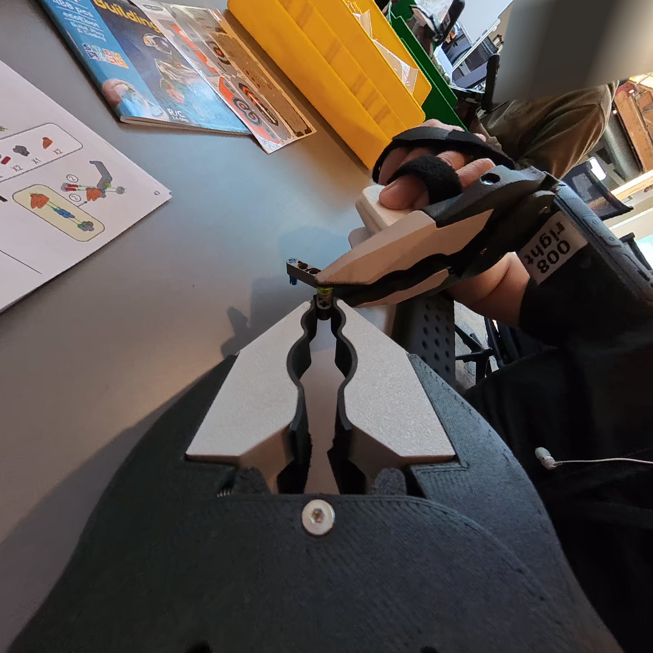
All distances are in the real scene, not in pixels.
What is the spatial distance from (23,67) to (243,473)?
273 millimetres

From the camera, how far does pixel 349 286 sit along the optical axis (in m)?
0.145

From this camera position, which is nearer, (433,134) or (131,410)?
(131,410)

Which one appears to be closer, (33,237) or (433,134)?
(33,237)

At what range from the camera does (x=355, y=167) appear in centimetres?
41.1

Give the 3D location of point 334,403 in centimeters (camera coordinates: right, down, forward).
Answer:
(0.6, 6.2, 22.0)

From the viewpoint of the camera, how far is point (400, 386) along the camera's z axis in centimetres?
8.2

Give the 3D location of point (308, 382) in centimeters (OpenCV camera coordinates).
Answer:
(-1.4, 4.4, 21.2)

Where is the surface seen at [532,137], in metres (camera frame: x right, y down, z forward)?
(0.625, -0.574, 0.831)

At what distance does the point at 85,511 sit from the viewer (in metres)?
0.116

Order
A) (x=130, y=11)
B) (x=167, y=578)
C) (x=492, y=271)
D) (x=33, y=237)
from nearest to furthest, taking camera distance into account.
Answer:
(x=167, y=578), (x=33, y=237), (x=130, y=11), (x=492, y=271)

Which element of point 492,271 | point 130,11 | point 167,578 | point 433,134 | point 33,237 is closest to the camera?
point 167,578

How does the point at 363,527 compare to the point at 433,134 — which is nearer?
the point at 363,527

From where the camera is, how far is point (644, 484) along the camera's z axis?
8.59 inches

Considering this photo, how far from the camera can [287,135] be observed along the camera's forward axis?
0.321m

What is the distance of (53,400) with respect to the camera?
122mm

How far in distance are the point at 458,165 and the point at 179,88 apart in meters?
0.246

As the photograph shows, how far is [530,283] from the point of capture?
0.378 metres

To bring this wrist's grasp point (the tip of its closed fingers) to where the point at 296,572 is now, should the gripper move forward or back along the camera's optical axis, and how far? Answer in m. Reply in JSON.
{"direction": "back", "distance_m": 0.109}

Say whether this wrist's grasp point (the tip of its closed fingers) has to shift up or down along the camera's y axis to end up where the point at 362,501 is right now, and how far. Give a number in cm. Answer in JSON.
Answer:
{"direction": "down", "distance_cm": 4.8}

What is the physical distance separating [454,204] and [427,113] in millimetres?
680

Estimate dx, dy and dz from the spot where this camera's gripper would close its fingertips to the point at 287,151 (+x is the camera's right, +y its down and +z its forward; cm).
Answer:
(-4.4, -18.5, 15.9)

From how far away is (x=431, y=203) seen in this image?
0.506 ft

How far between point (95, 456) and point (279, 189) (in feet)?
0.843

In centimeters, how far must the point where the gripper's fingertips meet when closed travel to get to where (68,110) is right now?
20.6

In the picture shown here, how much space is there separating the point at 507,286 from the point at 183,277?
0.418m

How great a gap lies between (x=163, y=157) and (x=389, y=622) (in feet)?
0.888
